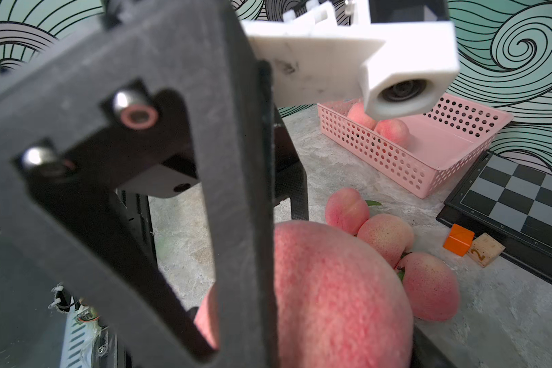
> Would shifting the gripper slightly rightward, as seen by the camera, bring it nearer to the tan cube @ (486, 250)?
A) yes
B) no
A)
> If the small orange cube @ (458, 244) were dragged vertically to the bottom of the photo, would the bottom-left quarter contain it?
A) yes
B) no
B)
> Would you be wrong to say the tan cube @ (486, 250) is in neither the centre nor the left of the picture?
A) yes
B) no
B)
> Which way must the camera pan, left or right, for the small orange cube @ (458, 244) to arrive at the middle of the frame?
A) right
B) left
A)
